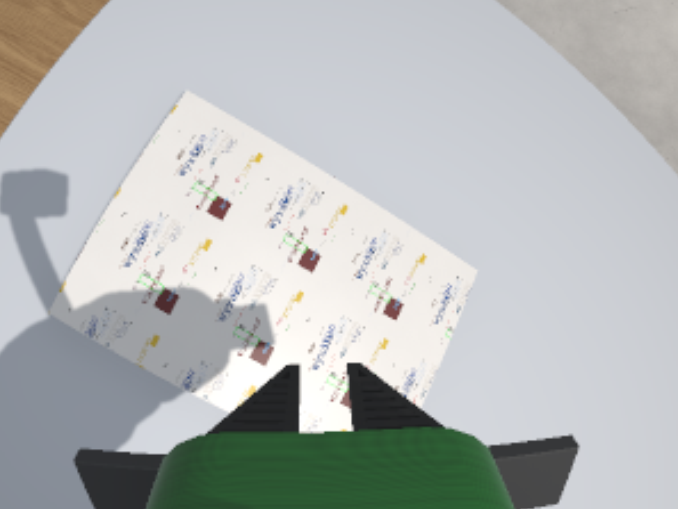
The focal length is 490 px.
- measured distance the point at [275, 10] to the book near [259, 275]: 21.0 cm
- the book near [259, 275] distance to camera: 30.5 cm
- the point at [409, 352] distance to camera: 33.2 cm
